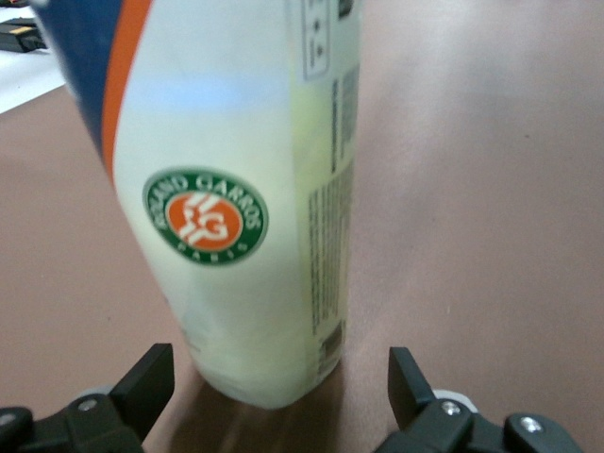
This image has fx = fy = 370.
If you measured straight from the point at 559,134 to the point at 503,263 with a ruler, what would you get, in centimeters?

18.7 centimeters

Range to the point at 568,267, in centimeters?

21.5 centimeters

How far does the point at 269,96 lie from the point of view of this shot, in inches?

3.3 inches

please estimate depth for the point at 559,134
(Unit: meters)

0.326 meters

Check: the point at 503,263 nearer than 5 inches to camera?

No

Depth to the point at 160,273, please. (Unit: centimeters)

12.3 centimeters

